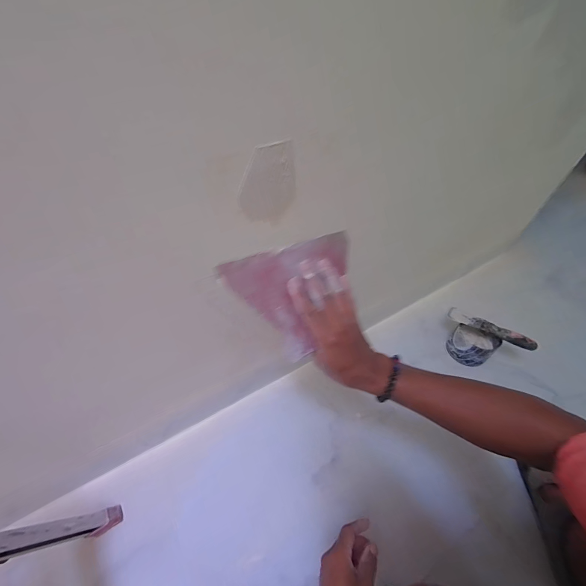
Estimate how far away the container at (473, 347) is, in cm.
80.6
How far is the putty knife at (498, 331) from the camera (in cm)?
78.3
